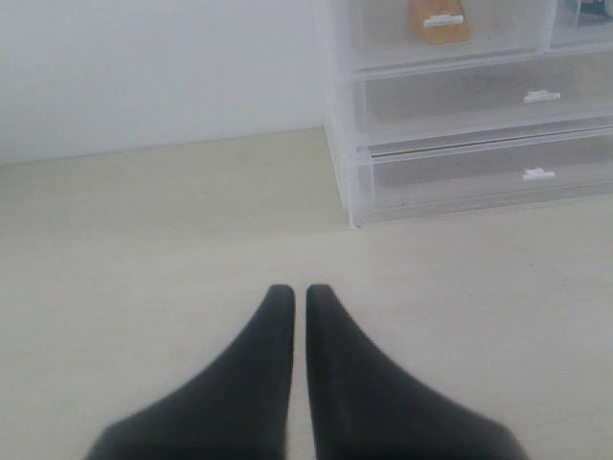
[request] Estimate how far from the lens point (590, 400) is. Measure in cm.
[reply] 30 centimeters.
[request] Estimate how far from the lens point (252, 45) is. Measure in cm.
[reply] 61 centimeters.
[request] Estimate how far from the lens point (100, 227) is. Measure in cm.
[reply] 54 centimeters.
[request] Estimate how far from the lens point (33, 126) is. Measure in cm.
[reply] 67 centimeters.
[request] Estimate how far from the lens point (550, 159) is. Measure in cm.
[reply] 45 centimeters.
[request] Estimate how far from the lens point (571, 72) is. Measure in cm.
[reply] 41 centimeters.
